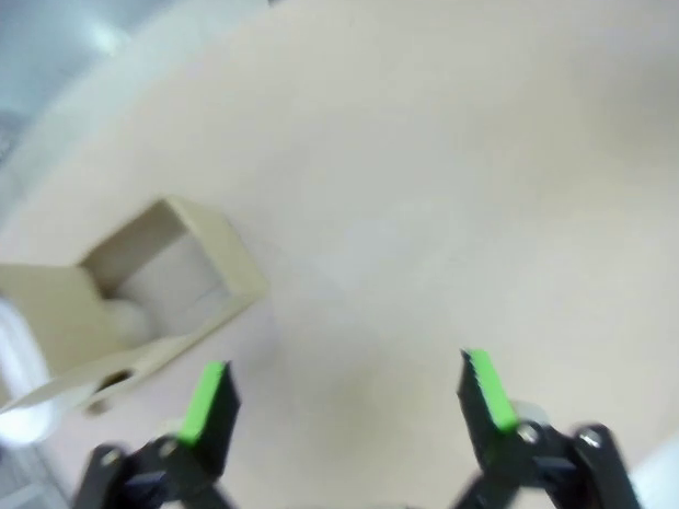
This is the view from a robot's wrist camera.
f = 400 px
Compared with pixel (x=88, y=191), is pixel (x=636, y=149) closer to the camera? Write 1 for yes and 0 for no. Answer: 1
Guess how far pixel (x=125, y=143) is from the lens. Answer: I'd say 35.1 cm.
Let me know the depth of pixel (x=597, y=259). Answer: Around 30.0 cm.
Along the viewing direction, how far away is pixel (x=152, y=92)? Answer: Approximately 35.2 cm.
